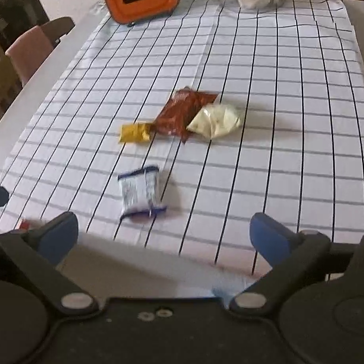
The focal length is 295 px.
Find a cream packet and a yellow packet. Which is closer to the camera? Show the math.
Cream packet: pixel (215, 121), depth ≈ 41.4 cm
Yellow packet: pixel (134, 131), depth ≈ 47.1 cm
Comparison: 41.4 < 47.1
Closer to the camera: cream packet
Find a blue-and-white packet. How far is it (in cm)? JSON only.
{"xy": [141, 193], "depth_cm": 40.3}
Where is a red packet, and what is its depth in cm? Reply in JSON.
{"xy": [183, 114], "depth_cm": 44.0}
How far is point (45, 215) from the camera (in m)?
0.440
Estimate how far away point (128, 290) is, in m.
0.334
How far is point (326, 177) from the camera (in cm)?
36.0
